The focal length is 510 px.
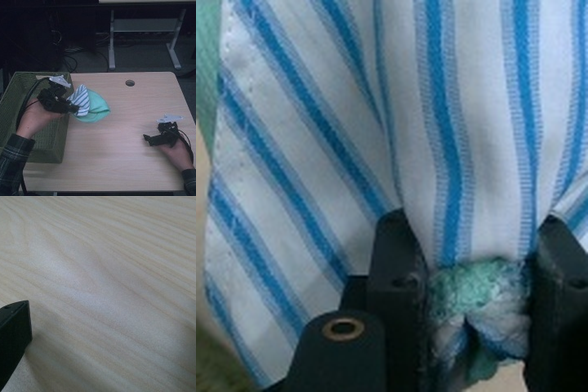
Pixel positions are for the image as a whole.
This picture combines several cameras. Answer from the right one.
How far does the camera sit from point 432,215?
0.087 metres

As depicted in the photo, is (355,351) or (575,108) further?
(575,108)

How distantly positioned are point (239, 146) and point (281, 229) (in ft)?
0.063

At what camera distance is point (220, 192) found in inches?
4.18

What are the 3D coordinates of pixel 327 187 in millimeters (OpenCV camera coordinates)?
(-13, -2, 108)

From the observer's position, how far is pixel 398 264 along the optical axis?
0.272 ft

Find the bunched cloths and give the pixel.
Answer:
[476,297]

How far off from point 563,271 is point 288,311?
60 mm

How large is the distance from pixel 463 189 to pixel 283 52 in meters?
0.046

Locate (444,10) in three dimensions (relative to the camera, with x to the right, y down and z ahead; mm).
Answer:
(8, -29, 81)

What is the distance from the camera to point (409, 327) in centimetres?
7.6

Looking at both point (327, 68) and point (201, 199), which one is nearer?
point (327, 68)

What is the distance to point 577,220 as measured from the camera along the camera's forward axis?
0.320 ft

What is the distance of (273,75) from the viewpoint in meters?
0.103

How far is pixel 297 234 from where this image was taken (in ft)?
0.358

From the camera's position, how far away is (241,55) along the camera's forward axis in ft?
0.333

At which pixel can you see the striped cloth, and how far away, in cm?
(454, 87), 8.2 cm

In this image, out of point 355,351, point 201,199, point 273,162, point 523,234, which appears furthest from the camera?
point 201,199

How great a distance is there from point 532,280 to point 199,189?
278 millimetres
